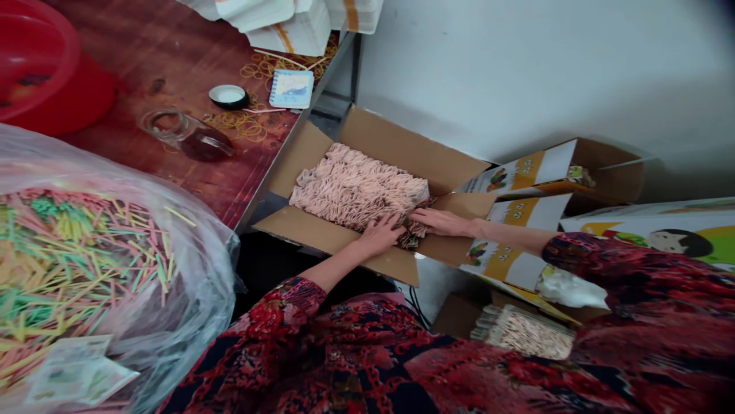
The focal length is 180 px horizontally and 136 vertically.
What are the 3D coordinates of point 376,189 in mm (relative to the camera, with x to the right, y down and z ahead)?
(42, -67, 517)

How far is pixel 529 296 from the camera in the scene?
597 mm

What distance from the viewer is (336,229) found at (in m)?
0.44

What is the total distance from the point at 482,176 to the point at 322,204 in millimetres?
1002

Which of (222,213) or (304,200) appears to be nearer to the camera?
(222,213)

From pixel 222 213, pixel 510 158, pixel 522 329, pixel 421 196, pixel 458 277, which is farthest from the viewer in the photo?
pixel 458 277

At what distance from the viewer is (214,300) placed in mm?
303

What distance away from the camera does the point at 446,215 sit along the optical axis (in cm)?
41.0

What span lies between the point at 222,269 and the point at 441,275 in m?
1.07

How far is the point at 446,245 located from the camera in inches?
16.11

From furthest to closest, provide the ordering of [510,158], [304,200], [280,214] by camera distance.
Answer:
[510,158] > [304,200] > [280,214]

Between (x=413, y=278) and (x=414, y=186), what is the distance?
0.32 metres

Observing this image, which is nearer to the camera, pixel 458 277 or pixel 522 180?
pixel 522 180

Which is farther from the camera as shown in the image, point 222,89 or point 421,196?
point 421,196

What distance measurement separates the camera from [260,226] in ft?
1.21

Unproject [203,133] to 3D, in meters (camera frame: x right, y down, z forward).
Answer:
(-0.246, -0.150, 0.277)

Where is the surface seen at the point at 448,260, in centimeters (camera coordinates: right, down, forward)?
(18.8, 15.6, 39.0)

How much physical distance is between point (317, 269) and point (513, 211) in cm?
85.0

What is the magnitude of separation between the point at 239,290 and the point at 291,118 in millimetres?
455

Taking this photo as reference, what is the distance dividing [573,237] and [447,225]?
17.9 centimetres

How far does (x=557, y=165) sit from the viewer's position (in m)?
0.63

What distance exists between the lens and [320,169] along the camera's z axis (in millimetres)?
498

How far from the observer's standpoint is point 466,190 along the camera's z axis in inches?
43.86
